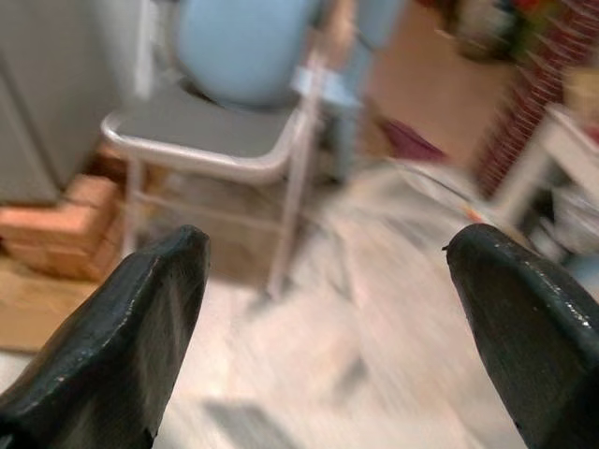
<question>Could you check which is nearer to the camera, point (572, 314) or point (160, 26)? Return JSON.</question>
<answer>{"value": "point (572, 314)"}</answer>
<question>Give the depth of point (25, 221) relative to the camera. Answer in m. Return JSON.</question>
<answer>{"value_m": 0.811}</answer>
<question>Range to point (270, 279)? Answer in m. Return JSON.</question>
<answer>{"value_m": 0.972}</answer>
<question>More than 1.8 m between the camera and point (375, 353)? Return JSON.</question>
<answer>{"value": false}</answer>
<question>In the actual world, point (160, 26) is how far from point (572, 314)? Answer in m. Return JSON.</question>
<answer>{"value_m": 0.986}</answer>
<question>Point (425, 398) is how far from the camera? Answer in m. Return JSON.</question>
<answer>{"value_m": 0.818}</answer>
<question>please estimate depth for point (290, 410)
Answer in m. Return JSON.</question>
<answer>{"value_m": 0.780}</answer>
